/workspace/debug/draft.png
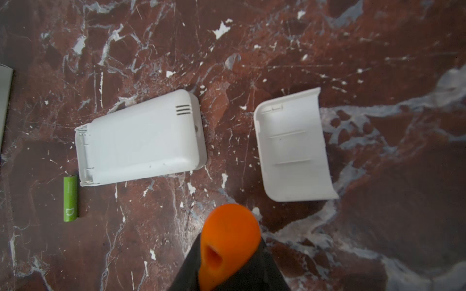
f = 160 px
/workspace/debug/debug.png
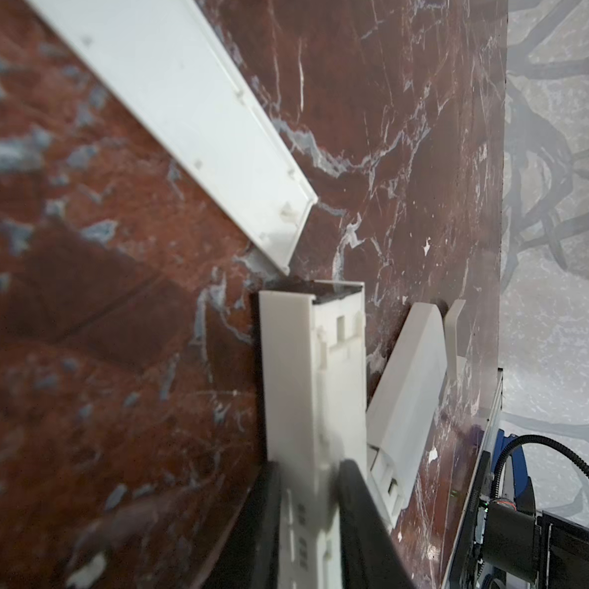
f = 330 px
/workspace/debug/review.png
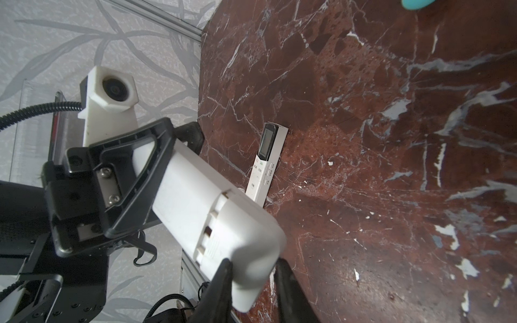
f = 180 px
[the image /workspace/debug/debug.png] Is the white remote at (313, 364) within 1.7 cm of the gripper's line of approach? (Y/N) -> N
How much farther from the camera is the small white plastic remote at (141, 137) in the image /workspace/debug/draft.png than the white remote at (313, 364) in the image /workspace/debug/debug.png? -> 3 cm
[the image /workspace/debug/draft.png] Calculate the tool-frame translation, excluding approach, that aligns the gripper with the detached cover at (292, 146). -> 4 cm to the right, 4 cm up
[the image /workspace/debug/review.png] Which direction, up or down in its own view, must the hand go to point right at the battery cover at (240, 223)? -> up
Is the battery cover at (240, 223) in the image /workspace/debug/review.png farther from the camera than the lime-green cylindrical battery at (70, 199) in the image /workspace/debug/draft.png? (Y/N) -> N
